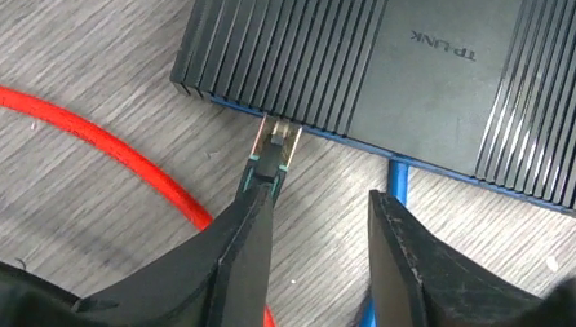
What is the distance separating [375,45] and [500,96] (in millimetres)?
39

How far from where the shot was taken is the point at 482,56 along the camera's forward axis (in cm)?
15.6

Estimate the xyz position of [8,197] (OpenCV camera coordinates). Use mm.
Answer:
(-86, 10, 178)

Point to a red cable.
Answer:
[47, 111]

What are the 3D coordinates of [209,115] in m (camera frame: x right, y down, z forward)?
(-0.025, -0.016, 0.183)

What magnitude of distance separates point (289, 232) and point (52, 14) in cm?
10.2

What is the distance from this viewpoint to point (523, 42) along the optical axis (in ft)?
0.51

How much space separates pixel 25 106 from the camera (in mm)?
171

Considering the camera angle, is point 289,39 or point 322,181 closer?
point 289,39

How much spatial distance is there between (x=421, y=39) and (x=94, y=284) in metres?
0.13

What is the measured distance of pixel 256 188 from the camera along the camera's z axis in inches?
5.73

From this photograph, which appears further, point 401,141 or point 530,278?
point 530,278

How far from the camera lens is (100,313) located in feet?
0.24

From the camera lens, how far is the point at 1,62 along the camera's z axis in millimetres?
174

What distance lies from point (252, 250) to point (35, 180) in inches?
3.69

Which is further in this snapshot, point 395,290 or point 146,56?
point 146,56

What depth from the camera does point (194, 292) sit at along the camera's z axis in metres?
0.08

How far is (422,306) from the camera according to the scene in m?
0.07
